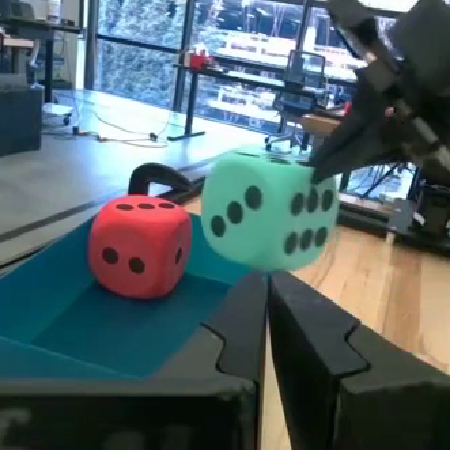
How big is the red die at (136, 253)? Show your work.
Actual size: about 10.0 cm
Endpoints: (128, 296), (148, 196)
Apparent size = sqrt((148 - 128)^2 + (296 - 196)^2) = 102 px
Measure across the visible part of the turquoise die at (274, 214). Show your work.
Actual size: about 10.8 cm
Endpoints: (201, 191), (331, 232)
Apparent size = sqrt((331 - 201)^2 + (232 - 191)^2) = 136 px
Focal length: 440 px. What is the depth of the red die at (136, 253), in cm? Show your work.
Distance from the camera = focal length * actual size / apparent size = 440 * 10.0 / 102 = 43.1 cm
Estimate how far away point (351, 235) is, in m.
0.69
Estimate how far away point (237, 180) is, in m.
0.32
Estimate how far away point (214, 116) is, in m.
4.78
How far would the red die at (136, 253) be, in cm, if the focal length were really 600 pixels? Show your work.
Distance from the camera = focal length * actual size / apparent size = 600 * 10.0 / 102 = 58.8 cm
